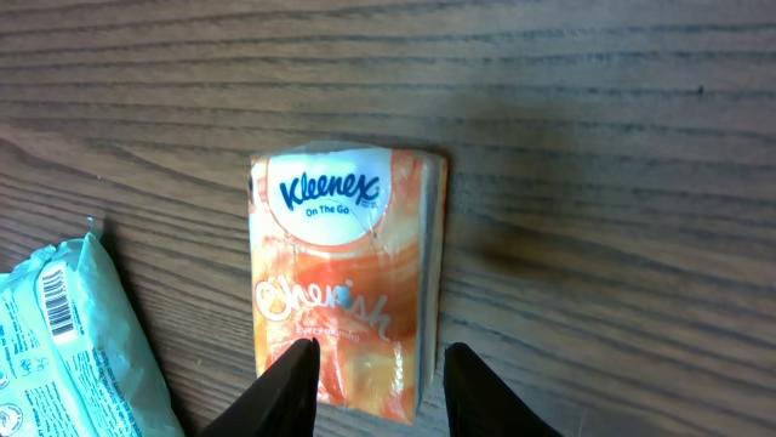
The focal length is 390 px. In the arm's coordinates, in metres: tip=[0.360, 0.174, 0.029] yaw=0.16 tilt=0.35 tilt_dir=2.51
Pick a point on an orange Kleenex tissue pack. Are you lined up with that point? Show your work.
Orange Kleenex tissue pack: at (346, 279)
Going straight down, the gripper lands at: (393, 341)
Gap right in the image ≈ -0.013 m
Gap up in the image ≈ 0.016 m
Image right, in the arm's axes = (cos(yaw), sin(yaw)) = (cos(0.16), sin(0.16)) = (0.987, 0.159)
Image up, in the arm's axes = (-sin(yaw), cos(yaw)) = (-0.159, 0.987)
Move = gap right × image right + gap up × image up = -0.013 × (0.987, 0.159) + 0.016 × (-0.159, 0.987) = (-0.015, 0.014) m
Target = tip + move = (0.360, 0.174) + (-0.015, 0.014) = (0.345, 0.188) m
Length of the move = √((-0.015)² + 0.014²) = 0.021 m
Lined up (within 0.02 m)? 0.021 ≥ 0.02, so no
